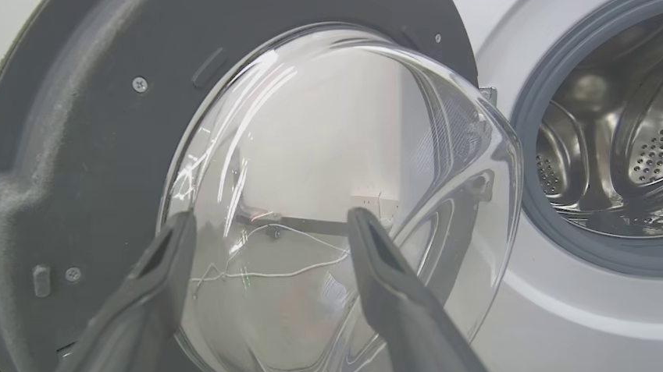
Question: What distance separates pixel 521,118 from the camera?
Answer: Roughly 492 millimetres from the viewpoint.

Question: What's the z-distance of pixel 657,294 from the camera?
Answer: The depth is 509 millimetres.

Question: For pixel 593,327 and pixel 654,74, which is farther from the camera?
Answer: Pixel 654,74 is more distant.

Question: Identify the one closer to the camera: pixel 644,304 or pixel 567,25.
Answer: That's pixel 567,25.

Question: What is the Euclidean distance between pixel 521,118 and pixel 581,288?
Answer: It comes to 249 millimetres.

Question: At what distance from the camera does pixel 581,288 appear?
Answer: It's roughly 539 millimetres from the lens.

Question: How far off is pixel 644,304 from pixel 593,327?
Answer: Somewhere around 67 millimetres.

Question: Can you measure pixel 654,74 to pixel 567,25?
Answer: Roughly 451 millimetres in a straight line.

